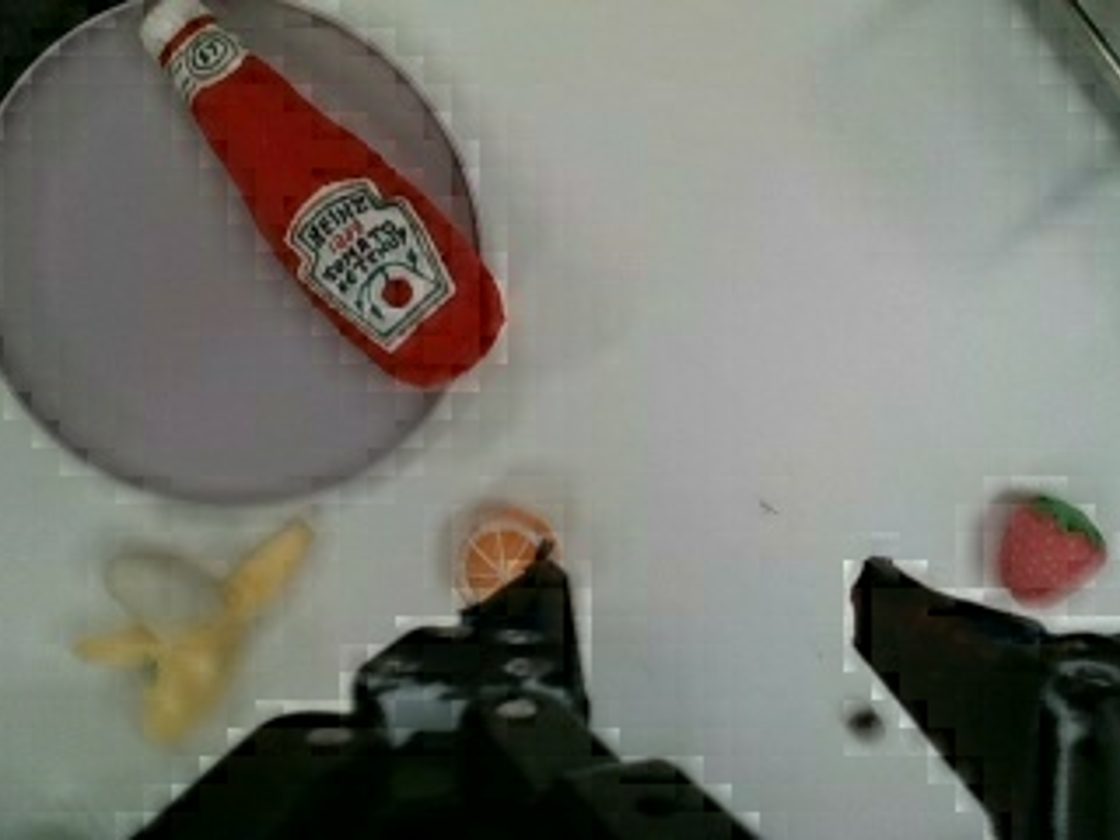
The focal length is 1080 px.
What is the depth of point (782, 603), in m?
0.55
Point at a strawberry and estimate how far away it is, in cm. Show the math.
Position in the image: (1051, 544)
Edges: (1004, 587), (1081, 511)
Size in pixels = √((1081 - 1004)² + (587 - 511)²) = 108 px
Actual size ≈ 5.4 cm
Depth = focal length × actual size / size in pixels = 1080 × 5.4 / 108 = 54.0 cm
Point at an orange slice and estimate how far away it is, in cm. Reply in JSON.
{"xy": [502, 547], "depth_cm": 54.6}
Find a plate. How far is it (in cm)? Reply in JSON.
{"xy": [103, 351], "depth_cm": 53.3}
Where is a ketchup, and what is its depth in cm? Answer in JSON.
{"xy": [330, 218], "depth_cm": 46.6}
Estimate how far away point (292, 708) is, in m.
0.55
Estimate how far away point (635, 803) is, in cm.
8.5
